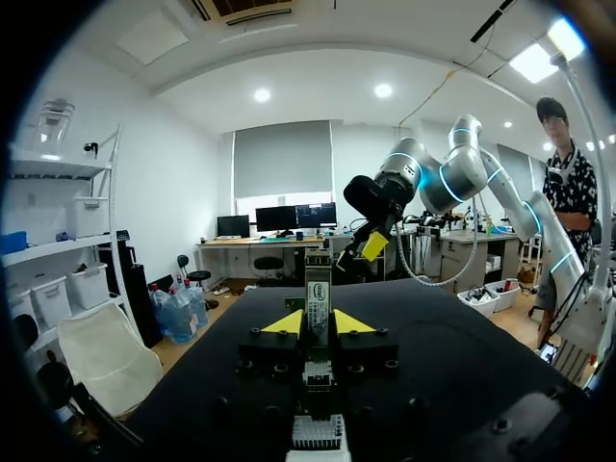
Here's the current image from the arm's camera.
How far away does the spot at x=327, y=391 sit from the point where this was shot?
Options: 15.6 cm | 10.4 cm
10.4 cm

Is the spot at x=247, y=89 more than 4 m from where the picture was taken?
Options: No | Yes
No

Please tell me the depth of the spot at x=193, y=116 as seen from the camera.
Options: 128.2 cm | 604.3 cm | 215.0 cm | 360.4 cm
215.0 cm

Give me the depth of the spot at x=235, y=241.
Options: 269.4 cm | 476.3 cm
269.4 cm

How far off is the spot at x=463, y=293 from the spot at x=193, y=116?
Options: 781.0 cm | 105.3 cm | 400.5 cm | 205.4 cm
400.5 cm

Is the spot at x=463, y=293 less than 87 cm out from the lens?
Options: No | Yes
No

